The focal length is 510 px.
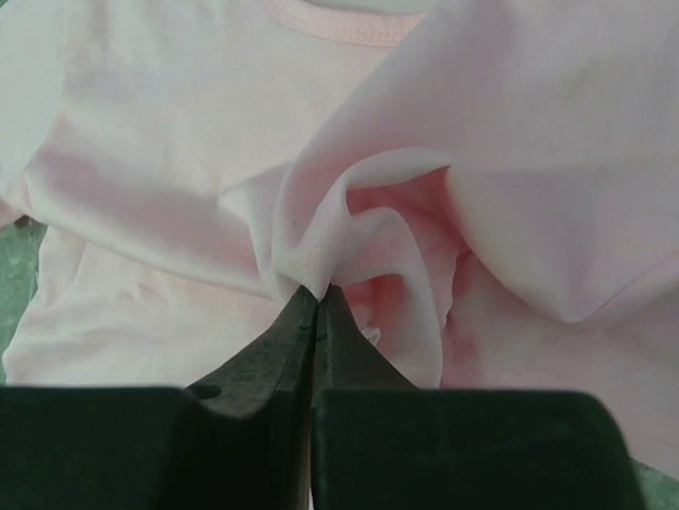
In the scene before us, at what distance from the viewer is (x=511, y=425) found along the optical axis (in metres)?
0.033

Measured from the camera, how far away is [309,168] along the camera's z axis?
0.513 ft

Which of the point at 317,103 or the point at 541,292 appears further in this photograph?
the point at 317,103

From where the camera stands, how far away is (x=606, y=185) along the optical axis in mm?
193

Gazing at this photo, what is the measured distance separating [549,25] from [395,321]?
5.03 inches

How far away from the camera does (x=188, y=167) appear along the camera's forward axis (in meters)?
0.281

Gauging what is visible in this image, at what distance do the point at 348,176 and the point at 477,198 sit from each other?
0.056 meters

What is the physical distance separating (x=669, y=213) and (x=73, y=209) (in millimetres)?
290

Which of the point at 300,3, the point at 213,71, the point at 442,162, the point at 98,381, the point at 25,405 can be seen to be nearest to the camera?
the point at 25,405

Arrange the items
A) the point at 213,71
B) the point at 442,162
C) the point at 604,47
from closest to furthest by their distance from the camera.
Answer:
1. the point at 442,162
2. the point at 604,47
3. the point at 213,71

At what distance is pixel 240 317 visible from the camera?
10.86 inches

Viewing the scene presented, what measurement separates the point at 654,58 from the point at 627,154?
1.40 inches

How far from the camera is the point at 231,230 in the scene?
0.888ft

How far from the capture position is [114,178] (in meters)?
0.301

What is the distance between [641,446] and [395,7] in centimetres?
20.6

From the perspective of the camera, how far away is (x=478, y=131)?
7.94 inches

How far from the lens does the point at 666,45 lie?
181mm

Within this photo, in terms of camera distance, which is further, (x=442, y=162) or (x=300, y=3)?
(x=300, y=3)

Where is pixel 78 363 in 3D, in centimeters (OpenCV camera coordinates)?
(-16.9, 7.0, 33.3)

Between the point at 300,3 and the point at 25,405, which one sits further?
the point at 300,3

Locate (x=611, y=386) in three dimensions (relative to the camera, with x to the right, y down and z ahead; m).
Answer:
(0.106, 0.051, 0.201)

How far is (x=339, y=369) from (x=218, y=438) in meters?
0.043

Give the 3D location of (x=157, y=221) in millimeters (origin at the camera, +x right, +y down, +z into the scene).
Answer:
(-99, -18, 277)
